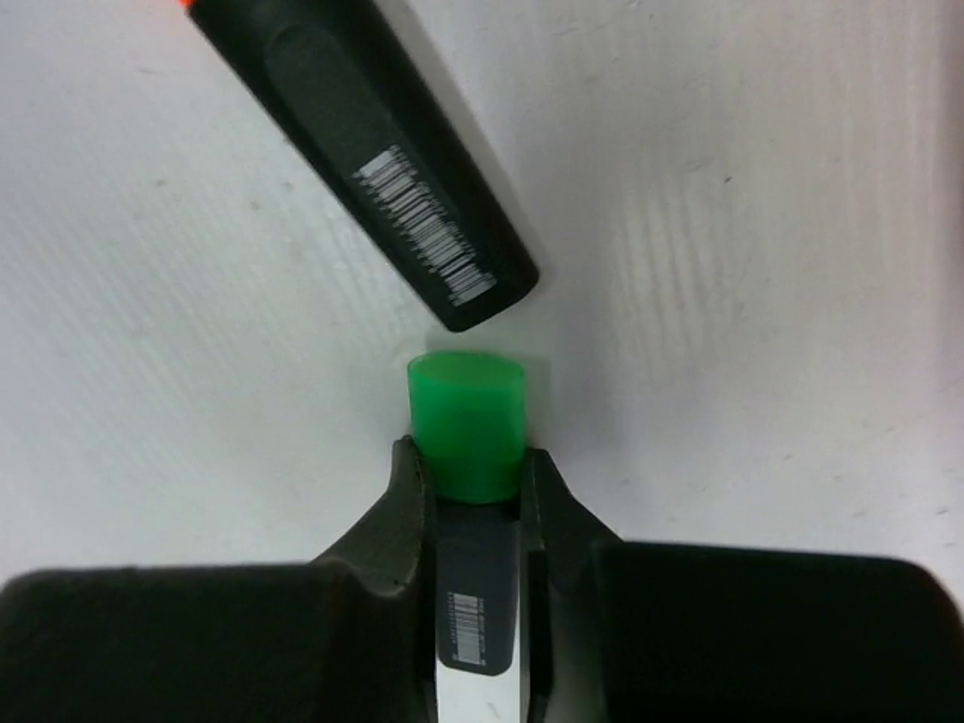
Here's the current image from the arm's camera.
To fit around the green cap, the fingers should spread 0.025 meters.
